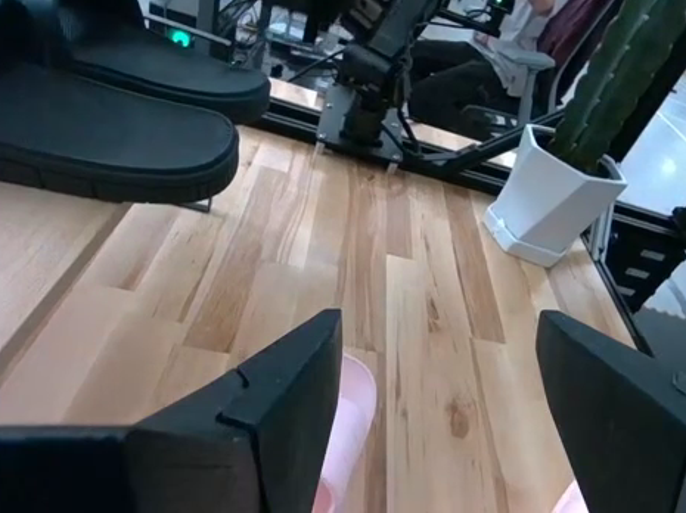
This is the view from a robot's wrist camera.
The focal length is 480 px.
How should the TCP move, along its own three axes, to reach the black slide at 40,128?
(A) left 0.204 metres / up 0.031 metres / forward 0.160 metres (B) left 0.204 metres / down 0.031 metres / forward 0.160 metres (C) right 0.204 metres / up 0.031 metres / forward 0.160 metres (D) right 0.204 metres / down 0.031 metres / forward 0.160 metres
(A) left 0.204 metres / up 0.031 metres / forward 0.160 metres
